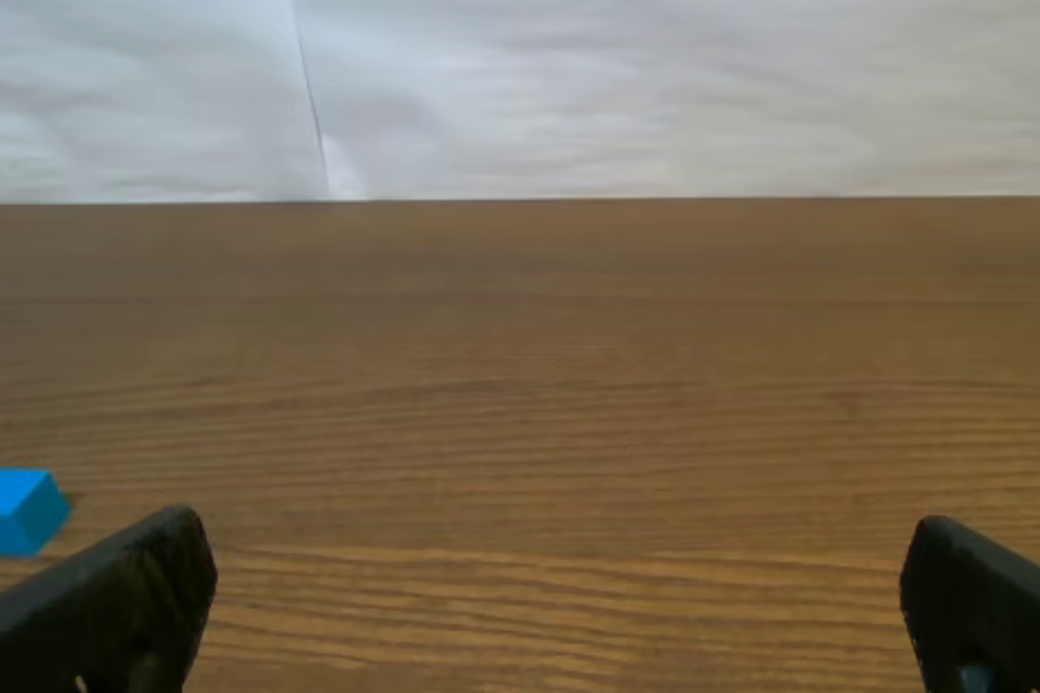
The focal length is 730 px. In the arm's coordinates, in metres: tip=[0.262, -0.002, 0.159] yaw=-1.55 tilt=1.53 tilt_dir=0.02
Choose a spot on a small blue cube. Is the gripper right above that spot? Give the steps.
Small blue cube: at (14, 509)
Where the gripper would land: below the picture
Gap right in the picture ≈ -0.238 m
Gap up in the picture ≈ 0.153 m
Picture right, in the arm's axes = (cos(yaw), sin(yaw)) = (cos(-1.55), sin(-1.55)) = (0.021, -1.000)
Picture up, in the arm's axes = (-sin(yaw), cos(yaw)) = (1.000, 0.021)
Move = gap right · picture right + gap up · picture up = -0.238 · (0.021, -1.000) + 0.153 · (1.000, 0.021) = (0.148, 0.241) m
Goal = tip + move = (0.262, -0.002) + (0.148, 0.241) = (0.410, 0.239) m
Length of the move = √(0.148² + 0.241²) = 0.283 m
Lined up (within 0.02 m)? 0.283 ≥ 0.02, so no
